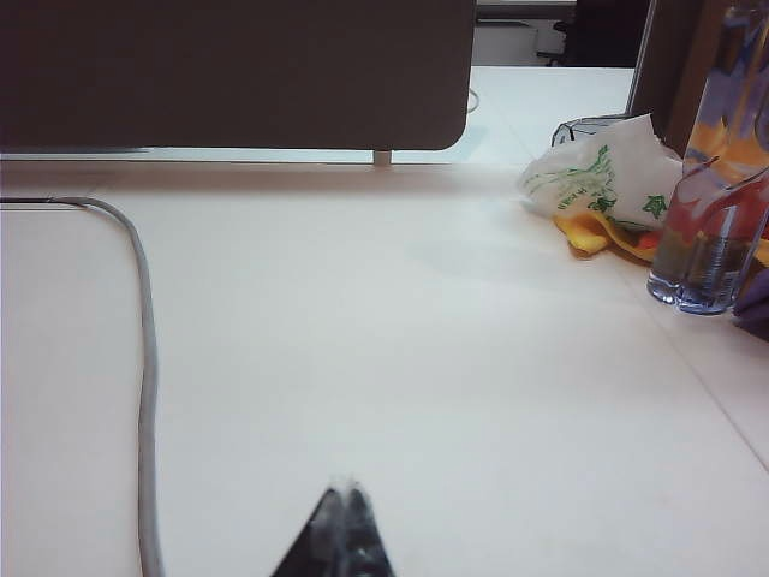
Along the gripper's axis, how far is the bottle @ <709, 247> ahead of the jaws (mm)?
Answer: Measured along the approach axis, the fingertips are short of the bottle @ <709, 247> by 292 mm.
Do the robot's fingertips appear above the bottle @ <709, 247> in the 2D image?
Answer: No.
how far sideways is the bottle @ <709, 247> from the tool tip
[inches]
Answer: To line the gripper up with the bottle @ <709, 247>, it needs to move 9 in to the right.
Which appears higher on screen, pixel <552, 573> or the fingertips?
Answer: In the image, the fingertips appear higher than pixel <552, 573>.
